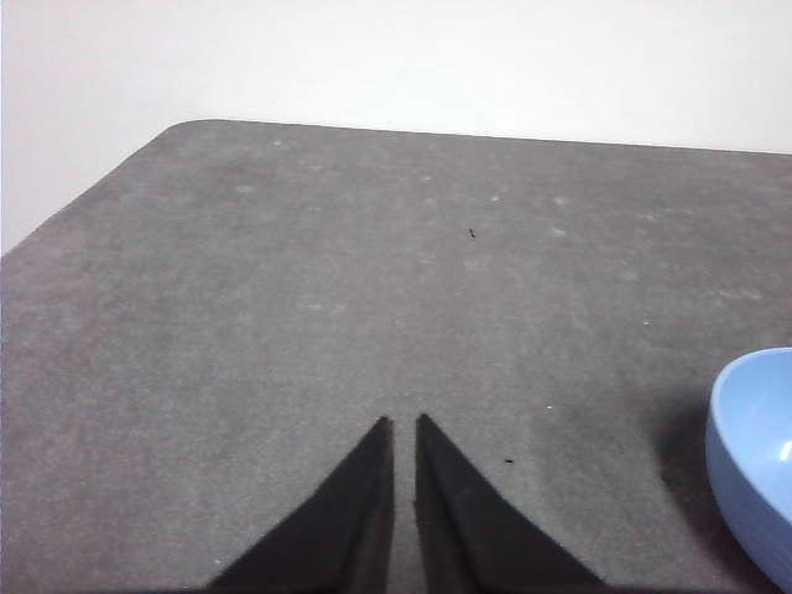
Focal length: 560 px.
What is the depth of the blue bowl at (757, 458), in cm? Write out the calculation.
Real size ≈ 8.7 cm
Opposite edges: (748, 354), (748, 555)
Apparent size = 555 − 354 = 201 px
Distance = focal length × real size / apparent size = 560 × 8.7 / 201 = 24.2 cm
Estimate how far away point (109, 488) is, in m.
0.24
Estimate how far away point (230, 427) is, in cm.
27.5
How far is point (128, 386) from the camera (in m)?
0.29
